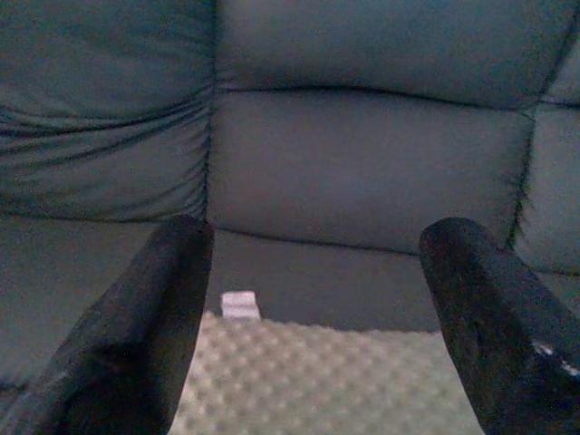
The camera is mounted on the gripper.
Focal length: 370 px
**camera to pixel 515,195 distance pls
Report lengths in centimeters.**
About 63.7 cm.

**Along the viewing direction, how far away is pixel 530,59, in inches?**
Approximately 22.6 in.

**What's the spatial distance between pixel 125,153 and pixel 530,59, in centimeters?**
About 67.4 cm.

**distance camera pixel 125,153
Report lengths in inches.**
Estimated at 24.7 in.

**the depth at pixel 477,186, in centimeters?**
Roughly 62.8 cm.

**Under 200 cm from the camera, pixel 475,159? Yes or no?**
Yes.

